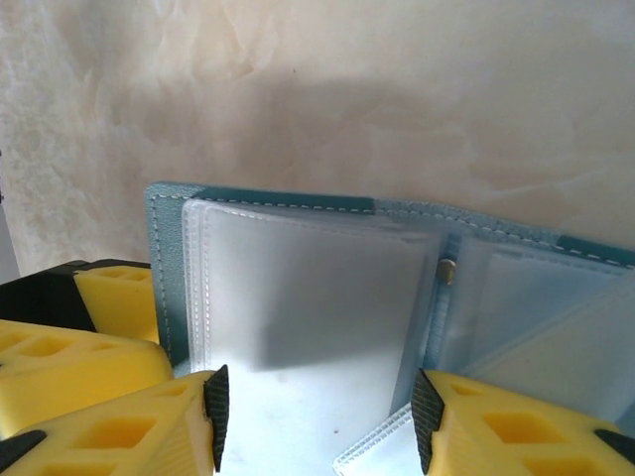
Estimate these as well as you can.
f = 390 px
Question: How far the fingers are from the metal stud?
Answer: 4.2 cm

